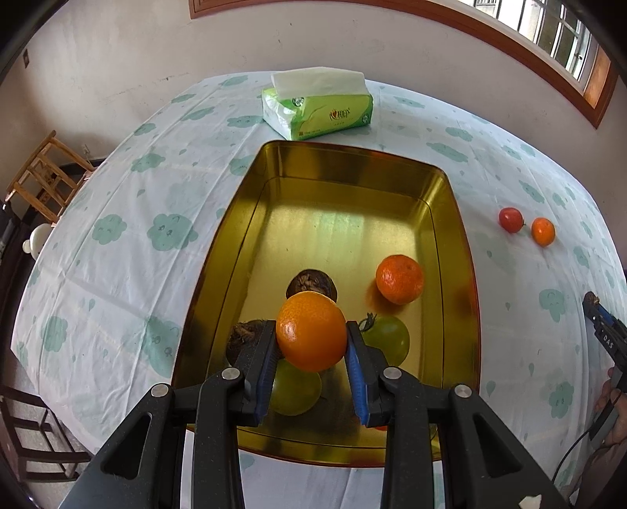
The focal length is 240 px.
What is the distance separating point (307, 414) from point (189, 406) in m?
0.102

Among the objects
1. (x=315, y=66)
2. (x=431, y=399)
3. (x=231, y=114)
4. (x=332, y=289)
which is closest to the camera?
(x=431, y=399)

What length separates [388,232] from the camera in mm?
214

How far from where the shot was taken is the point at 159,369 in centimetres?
14.9

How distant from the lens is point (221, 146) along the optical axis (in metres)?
0.280

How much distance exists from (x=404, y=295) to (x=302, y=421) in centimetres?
11.3

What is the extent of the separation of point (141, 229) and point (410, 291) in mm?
266

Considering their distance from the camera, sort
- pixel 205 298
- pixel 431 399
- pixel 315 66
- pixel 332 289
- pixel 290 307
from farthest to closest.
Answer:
pixel 315 66, pixel 332 289, pixel 205 298, pixel 290 307, pixel 431 399

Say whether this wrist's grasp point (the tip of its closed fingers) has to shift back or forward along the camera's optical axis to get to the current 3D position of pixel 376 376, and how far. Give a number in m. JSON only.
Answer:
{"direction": "back", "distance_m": 0.056}

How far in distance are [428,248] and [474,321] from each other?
97 mm

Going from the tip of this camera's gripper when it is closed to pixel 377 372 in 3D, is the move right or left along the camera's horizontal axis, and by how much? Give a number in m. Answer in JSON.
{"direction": "right", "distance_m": 0.023}

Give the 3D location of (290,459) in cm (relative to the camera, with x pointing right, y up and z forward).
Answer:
(-1.0, -9.3, 8.9)

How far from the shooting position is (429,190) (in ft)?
0.709

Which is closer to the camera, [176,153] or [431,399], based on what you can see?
[431,399]

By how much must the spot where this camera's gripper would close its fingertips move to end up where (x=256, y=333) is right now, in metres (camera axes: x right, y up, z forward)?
(-0.032, -0.004, 0.005)

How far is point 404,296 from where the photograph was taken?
0.532ft

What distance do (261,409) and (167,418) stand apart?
0.104 ft

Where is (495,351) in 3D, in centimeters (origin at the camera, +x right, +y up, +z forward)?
(16.3, -7.6, 15.9)

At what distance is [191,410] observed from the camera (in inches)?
2.44

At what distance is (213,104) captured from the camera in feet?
1.168

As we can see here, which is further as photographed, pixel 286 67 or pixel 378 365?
pixel 286 67

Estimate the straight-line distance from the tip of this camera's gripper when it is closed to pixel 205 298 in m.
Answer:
0.070

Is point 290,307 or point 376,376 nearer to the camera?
point 376,376

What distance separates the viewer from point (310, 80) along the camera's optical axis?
23.2cm

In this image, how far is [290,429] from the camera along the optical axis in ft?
0.444

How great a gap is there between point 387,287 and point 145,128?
0.506 meters

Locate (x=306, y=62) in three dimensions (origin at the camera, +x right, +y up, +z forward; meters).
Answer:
(-0.018, 0.654, 0.569)
